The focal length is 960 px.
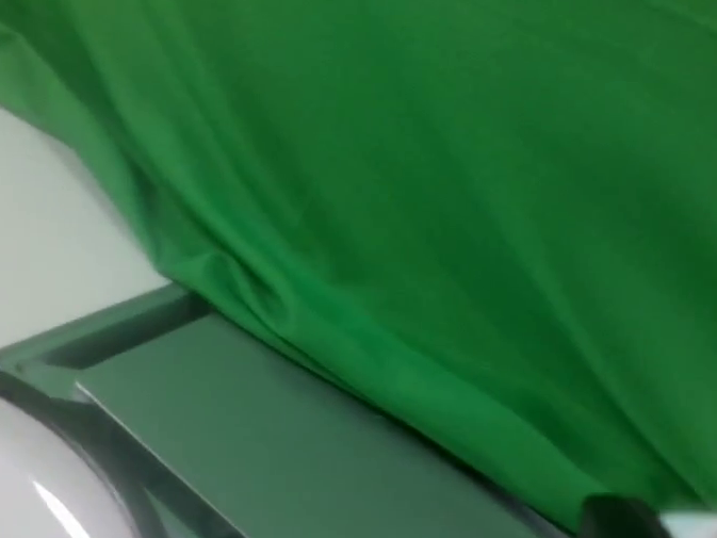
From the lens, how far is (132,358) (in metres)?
0.33

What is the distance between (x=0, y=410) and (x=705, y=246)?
0.21 meters

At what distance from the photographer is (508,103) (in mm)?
312

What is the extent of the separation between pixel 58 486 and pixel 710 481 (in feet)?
0.64

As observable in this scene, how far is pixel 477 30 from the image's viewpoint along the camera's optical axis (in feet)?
1.02

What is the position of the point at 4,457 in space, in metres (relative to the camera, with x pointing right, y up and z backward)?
(-0.096, -0.051, -0.262)

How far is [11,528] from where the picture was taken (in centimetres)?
25.0

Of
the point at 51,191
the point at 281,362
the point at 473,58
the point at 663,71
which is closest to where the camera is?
the point at 663,71

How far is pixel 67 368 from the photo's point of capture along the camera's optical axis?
0.32m

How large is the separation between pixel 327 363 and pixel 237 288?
0.05 meters

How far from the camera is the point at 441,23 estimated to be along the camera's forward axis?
319 mm

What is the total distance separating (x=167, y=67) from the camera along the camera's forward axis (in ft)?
1.30

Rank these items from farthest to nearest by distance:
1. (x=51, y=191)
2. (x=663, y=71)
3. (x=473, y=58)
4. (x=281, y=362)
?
1. (x=51, y=191)
2. (x=281, y=362)
3. (x=473, y=58)
4. (x=663, y=71)

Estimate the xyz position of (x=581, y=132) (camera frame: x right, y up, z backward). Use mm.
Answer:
(69, 42, -301)

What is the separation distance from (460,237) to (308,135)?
0.236 feet

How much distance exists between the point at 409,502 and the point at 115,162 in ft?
0.63

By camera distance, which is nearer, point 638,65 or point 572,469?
point 638,65

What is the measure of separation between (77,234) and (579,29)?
20.4 cm

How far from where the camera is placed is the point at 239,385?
33.3cm

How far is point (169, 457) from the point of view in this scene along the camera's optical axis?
0.971 feet

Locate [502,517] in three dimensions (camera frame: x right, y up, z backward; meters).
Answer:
(0.048, -0.083, -0.319)

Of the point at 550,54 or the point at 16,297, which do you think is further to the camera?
the point at 16,297
